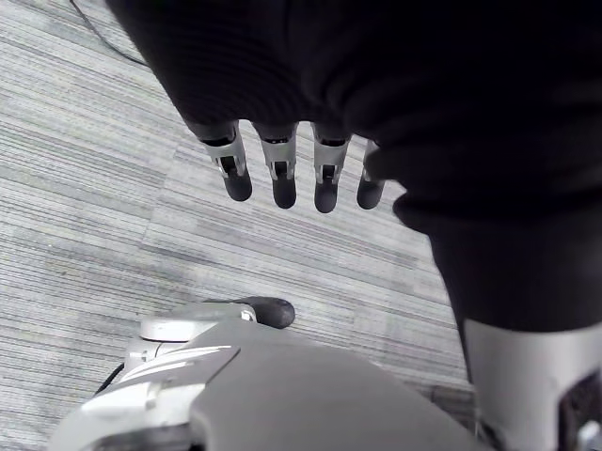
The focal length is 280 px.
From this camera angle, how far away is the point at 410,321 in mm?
662

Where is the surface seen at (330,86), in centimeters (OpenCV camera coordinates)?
(0.4, -4.0, 7.5)

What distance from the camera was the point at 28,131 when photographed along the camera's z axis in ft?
1.60

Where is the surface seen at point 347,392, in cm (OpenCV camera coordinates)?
(0.9, 4.2, 7.8)

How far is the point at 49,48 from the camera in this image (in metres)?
0.52

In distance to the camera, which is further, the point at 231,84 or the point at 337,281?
the point at 337,281

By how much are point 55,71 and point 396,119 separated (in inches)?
29.03

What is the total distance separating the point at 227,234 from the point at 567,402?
1.810 feet

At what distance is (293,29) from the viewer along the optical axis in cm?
6.9

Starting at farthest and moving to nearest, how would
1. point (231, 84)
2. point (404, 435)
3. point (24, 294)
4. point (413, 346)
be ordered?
point (413, 346) > point (24, 294) > point (231, 84) > point (404, 435)

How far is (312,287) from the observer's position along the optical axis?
0.60 m

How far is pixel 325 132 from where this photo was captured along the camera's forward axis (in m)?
0.15

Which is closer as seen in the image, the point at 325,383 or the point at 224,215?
the point at 325,383

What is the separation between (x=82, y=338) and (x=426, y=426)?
1.955 ft

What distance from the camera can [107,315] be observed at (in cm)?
48.9

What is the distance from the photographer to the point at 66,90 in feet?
1.70

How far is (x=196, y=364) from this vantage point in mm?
102

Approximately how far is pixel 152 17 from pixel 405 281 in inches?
26.84

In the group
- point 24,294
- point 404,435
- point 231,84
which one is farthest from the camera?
point 24,294

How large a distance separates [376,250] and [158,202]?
474mm

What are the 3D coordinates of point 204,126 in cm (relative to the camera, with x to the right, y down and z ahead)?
(-4.6, -4.7, 11.8)

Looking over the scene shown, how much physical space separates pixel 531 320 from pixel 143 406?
0.10m

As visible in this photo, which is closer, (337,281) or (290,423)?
(290,423)
